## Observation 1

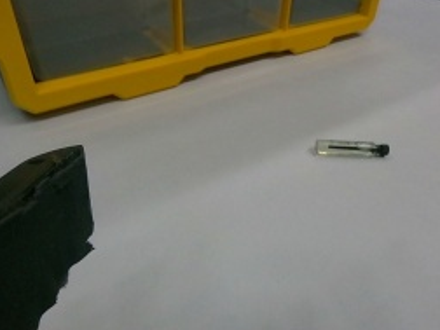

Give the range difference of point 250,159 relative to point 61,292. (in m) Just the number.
0.078
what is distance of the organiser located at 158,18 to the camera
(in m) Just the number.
0.306
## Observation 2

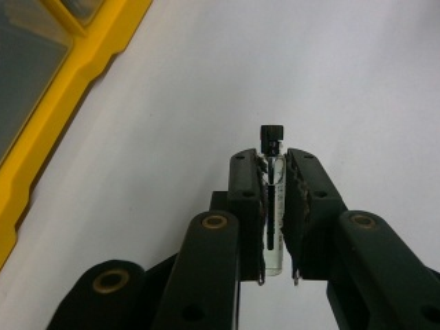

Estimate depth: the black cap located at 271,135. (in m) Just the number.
0.087
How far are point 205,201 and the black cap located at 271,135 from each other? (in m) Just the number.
0.104
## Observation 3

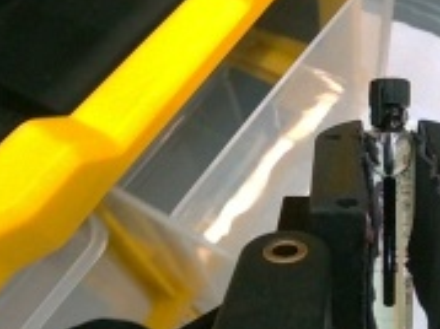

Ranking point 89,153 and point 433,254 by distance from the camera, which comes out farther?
point 89,153
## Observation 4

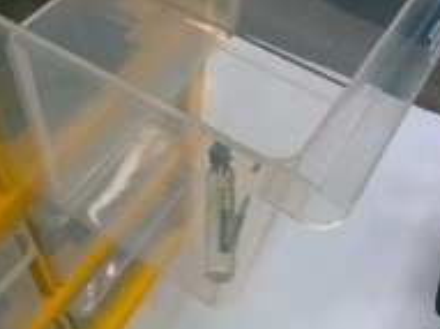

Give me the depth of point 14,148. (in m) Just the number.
0.147
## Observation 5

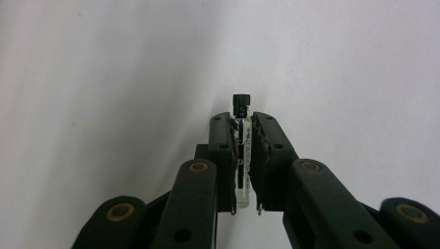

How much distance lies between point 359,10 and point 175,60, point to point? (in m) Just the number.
0.110
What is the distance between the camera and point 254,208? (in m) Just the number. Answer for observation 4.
0.106
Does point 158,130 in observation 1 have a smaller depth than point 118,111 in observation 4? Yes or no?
No
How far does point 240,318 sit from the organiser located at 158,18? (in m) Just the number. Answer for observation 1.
0.238
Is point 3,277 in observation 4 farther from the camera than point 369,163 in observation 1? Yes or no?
No
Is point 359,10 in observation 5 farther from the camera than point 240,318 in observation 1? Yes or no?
No
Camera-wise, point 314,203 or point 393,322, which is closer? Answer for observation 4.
point 314,203
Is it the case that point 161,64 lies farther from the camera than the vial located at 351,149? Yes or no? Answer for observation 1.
Yes
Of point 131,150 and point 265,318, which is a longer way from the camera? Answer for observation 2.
point 131,150
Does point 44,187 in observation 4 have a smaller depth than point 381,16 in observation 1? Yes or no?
Yes
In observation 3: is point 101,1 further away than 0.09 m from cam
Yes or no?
Yes
